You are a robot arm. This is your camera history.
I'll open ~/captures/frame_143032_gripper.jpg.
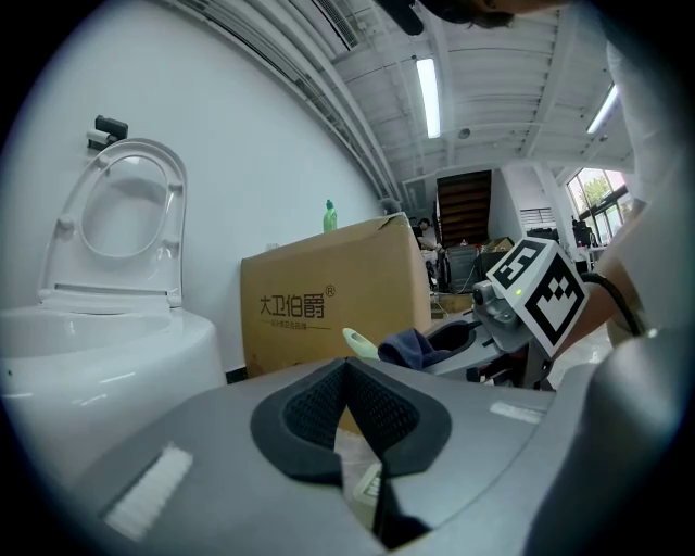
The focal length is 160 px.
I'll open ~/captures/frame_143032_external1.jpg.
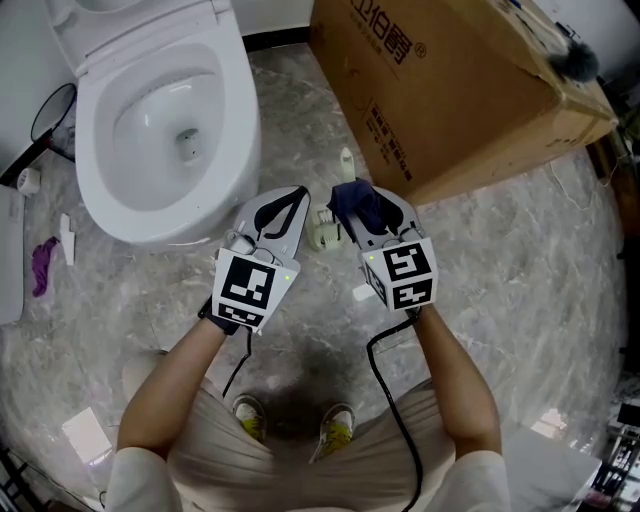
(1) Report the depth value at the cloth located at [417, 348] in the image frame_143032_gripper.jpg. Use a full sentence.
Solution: Looking through the camera, the cloth located at [417, 348] in the image frame_143032_gripper.jpg is about 14.5cm away.
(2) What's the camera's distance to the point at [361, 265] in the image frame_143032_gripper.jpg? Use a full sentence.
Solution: The depth of the point at [361, 265] in the image frame_143032_gripper.jpg is 42.4cm.
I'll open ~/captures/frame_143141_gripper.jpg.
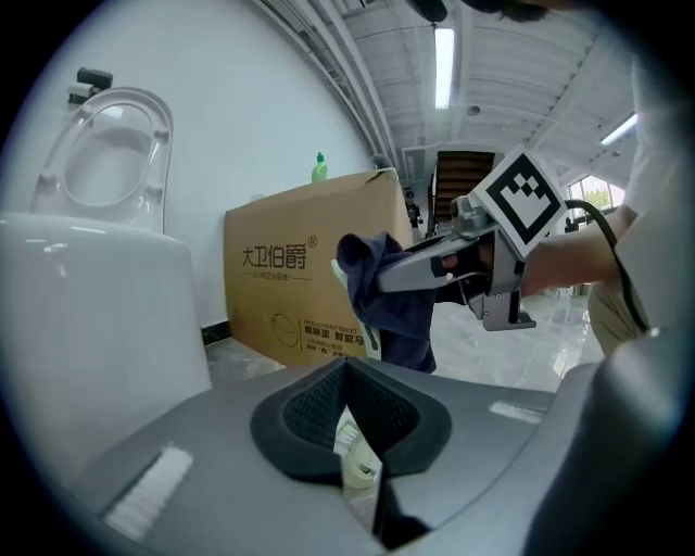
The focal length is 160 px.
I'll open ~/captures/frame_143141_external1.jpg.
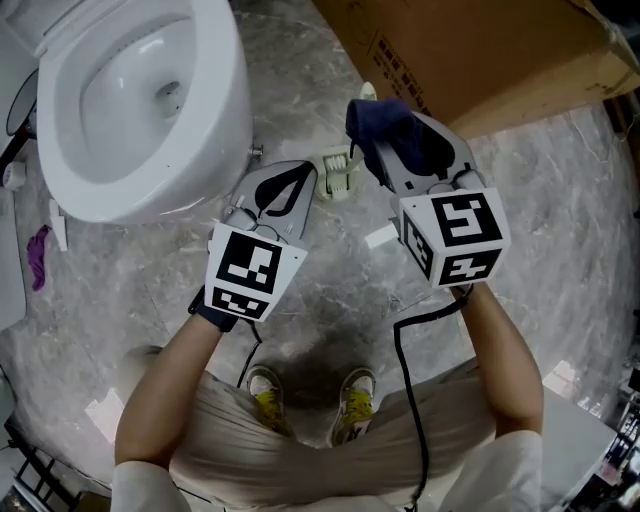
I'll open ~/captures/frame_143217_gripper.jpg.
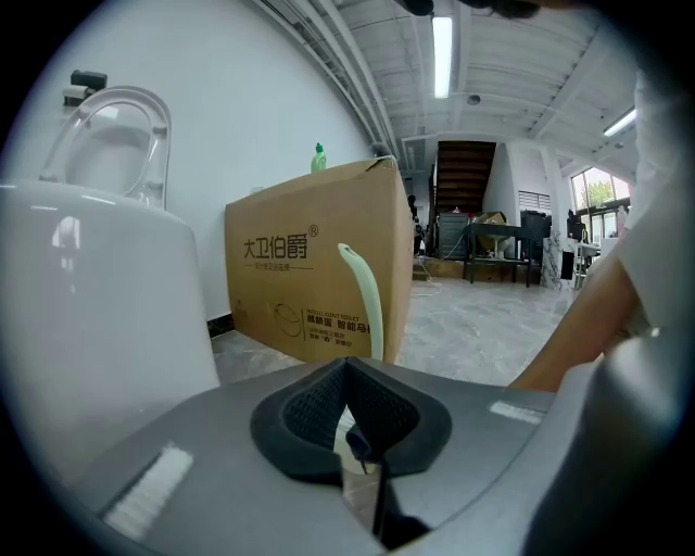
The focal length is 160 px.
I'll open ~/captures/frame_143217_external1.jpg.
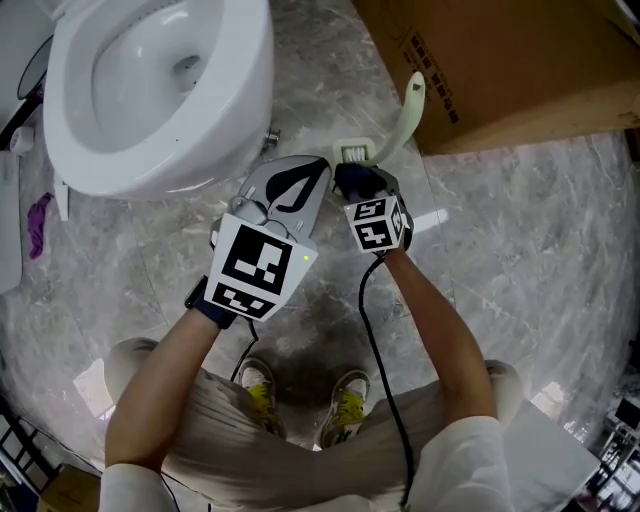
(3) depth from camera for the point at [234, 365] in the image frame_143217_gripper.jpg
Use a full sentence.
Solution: The distance from the camera to the point at [234, 365] in the image frame_143217_gripper.jpg is 48.9cm.
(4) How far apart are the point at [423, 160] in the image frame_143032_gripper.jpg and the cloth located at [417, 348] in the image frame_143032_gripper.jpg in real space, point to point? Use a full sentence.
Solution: As the crow flies, the point at [423, 160] in the image frame_143032_gripper.jpg to the cloth located at [417, 348] in the image frame_143032_gripper.jpg is 361.1cm.
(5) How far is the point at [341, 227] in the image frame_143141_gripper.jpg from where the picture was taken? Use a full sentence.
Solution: From the lens, the point at [341, 227] in the image frame_143141_gripper.jpg is about 41.5cm away.
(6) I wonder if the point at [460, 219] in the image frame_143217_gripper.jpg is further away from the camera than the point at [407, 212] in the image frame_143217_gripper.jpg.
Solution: yes
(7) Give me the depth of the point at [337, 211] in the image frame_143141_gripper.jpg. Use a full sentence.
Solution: In camera coordinates, the point at [337, 211] in the image frame_143141_gripper.jpg has a depth of 41.5cm.
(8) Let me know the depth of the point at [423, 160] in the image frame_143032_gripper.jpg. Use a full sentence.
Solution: The camera depth at the point at [423, 160] in the image frame_143032_gripper.jpg is 257.9cm.
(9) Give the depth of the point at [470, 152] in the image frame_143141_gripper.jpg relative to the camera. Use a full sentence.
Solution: In camera coordinates, the point at [470, 152] in the image frame_143141_gripper.jpg has a depth of 236.8cm.
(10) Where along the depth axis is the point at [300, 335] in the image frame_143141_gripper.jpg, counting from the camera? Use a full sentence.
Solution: Seen from the camera, the point at [300, 335] in the image frame_143141_gripper.jpg lies at a depth of 50.6cm.
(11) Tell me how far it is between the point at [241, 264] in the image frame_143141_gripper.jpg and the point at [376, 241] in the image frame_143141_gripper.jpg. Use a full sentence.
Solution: Measured in 3D, the distance from the point at [241, 264] in the image frame_143141_gripper.jpg to the point at [376, 241] in the image frame_143141_gripper.jpg is 64.6cm.
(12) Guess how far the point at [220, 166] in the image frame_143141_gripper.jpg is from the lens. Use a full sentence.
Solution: The point at [220, 166] in the image frame_143141_gripper.jpg sits 59.3cm from the camera.
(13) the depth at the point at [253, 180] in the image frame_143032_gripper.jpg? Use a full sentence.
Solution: The point at [253, 180] in the image frame_143032_gripper.jpg sits 82.7cm from the camera.
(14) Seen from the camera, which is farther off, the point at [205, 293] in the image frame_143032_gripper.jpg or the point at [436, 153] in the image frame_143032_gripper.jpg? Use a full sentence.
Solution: Of the point at [205, 293] in the image frame_143032_gripper.jpg and the point at [436, 153] in the image frame_143032_gripper.jpg, the camera is farther from the point at [436, 153] in the image frame_143032_gripper.jpg.
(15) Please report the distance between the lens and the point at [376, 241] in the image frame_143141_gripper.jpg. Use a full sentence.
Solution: The point at [376, 241] in the image frame_143141_gripper.jpg has a depth from the camera of 15.6cm.
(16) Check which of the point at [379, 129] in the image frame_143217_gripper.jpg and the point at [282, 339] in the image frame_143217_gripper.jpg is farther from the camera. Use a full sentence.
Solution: Ranking the point at [379, 129] in the image frame_143217_gripper.jpg and the point at [282, 339] in the image frame_143217_gripper.jpg by depth, the farther comes out as the point at [379, 129] in the image frame_143217_gripper.jpg.
